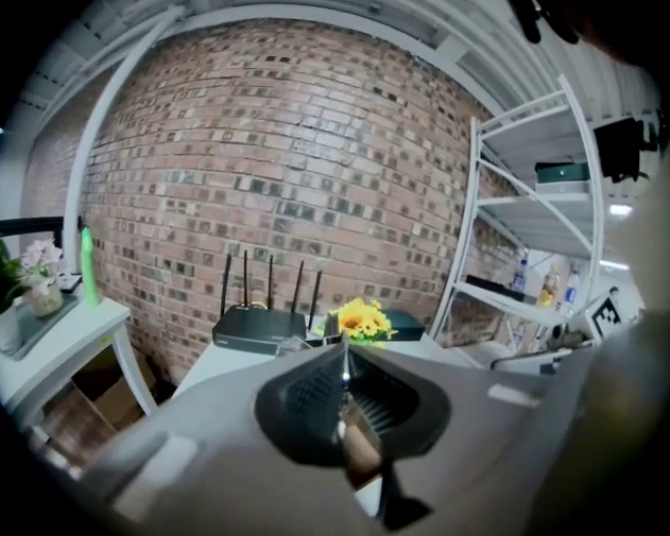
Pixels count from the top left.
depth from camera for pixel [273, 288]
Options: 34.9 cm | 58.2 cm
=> 58.2 cm
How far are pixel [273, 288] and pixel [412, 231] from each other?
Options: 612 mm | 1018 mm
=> 612 mm
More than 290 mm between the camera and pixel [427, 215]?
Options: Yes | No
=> Yes
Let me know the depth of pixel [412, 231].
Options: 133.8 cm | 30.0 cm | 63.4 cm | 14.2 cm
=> 63.4 cm
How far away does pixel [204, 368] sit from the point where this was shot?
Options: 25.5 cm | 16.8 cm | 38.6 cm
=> 25.5 cm
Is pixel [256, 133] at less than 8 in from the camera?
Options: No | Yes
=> No
